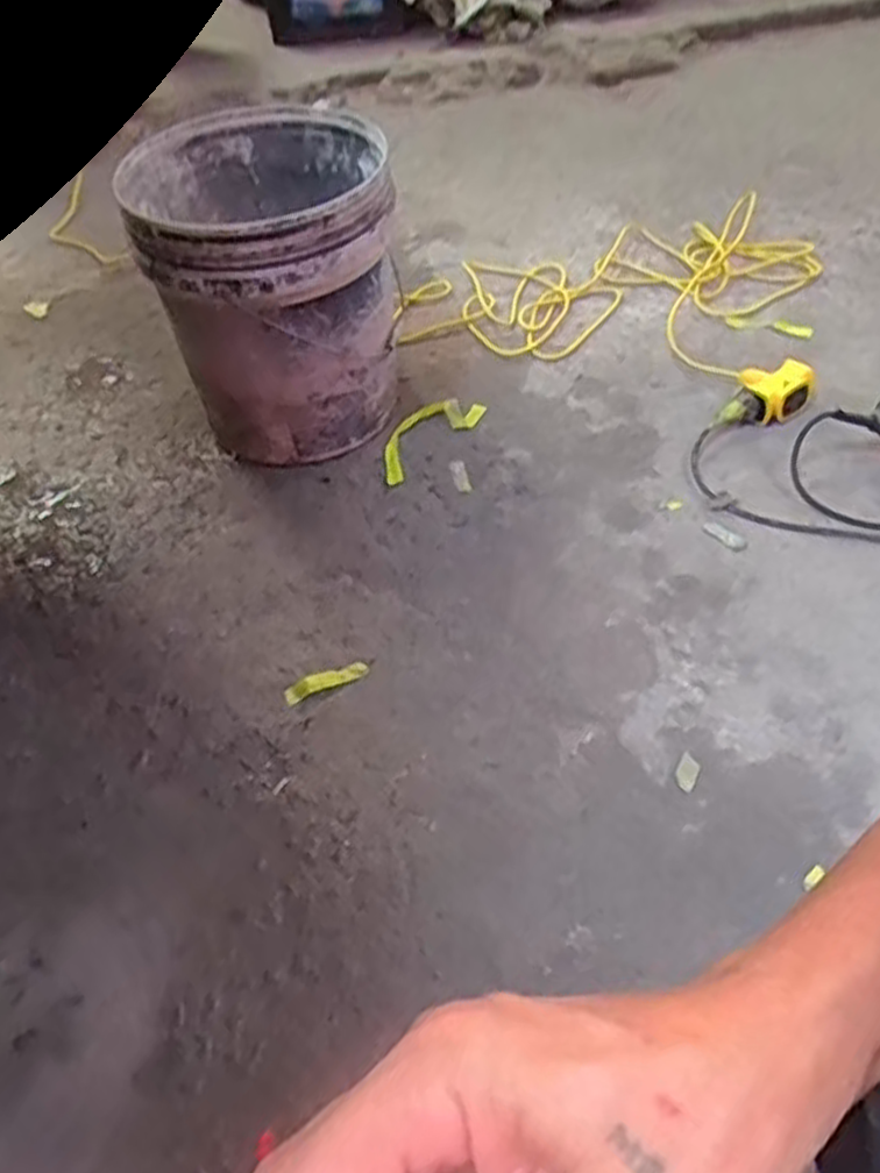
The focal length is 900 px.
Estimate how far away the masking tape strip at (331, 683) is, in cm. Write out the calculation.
Opposite edges: (284, 697), (367, 664)
Real size: about 8.8 cm
Apparent size = sqrt((367 - 284)^2 + (697 - 664)^2) = 89 px
Depth = focal length * real size / apparent size = 900 * 8.8 / 89 = 89.0 cm
